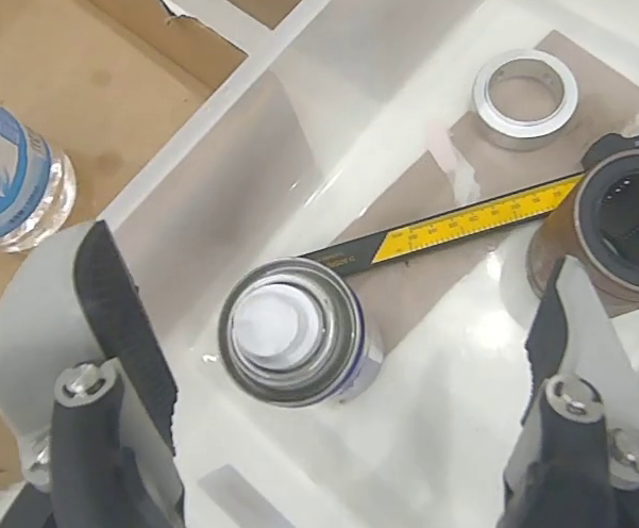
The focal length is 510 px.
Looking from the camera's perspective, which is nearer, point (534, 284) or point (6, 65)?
point (534, 284)

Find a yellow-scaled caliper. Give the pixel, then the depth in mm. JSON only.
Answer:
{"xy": [482, 216], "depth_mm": 235}

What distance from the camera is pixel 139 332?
0.110 meters

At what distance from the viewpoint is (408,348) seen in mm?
234

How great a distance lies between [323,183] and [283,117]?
0.206ft

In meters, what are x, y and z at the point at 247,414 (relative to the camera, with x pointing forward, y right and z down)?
(0.239, -0.034, 0.070)

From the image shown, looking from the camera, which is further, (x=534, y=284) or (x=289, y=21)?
(x=534, y=284)

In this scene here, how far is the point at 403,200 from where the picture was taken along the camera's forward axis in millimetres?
252

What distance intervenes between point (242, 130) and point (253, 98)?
0.013m

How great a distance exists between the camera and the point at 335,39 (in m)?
0.195

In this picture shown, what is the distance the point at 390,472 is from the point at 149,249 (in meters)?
0.138

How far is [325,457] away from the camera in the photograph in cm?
22.9

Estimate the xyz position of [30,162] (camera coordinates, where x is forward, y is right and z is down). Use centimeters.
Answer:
(24.5, -14.1, -4.9)

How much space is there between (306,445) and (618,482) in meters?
0.166

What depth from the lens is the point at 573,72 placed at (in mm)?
253

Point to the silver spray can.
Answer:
[289, 334]

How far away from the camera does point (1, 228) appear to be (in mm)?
249

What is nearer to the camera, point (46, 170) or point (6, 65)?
point (46, 170)

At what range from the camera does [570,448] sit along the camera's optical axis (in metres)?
0.081
